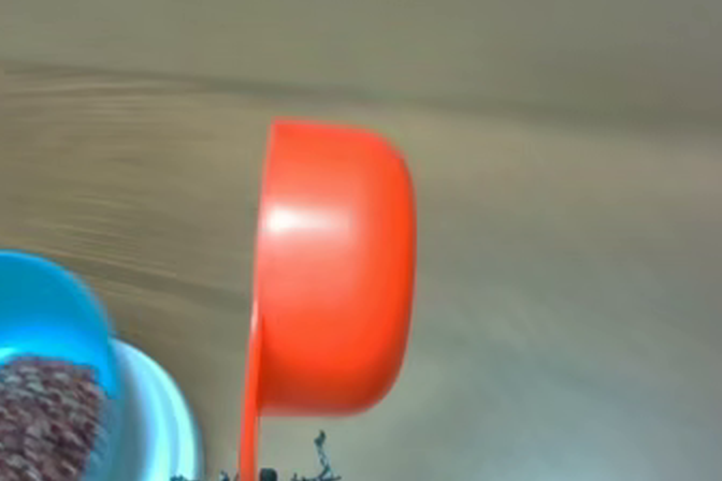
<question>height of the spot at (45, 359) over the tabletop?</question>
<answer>Approximately 47 millimeters</answer>
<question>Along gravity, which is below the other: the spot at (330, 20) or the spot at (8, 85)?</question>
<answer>The spot at (8, 85)</answer>
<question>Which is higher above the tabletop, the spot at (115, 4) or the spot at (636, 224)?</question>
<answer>The spot at (115, 4)</answer>
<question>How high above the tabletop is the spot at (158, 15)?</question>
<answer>Approximately 56 millimeters</answer>
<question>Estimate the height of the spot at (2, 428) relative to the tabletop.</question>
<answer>Approximately 46 millimeters</answer>
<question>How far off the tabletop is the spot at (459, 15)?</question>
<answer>Approximately 62 millimeters</answer>
